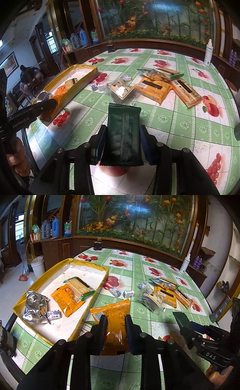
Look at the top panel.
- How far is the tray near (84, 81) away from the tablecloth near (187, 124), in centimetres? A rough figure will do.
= 34
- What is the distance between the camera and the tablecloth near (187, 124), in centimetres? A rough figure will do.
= 16
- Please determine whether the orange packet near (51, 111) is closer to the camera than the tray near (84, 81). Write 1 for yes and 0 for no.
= 1
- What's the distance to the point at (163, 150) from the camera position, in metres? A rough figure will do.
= 0.07
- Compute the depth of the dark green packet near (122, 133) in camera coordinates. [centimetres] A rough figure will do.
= 11
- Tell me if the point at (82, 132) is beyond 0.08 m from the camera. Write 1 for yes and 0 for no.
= 1
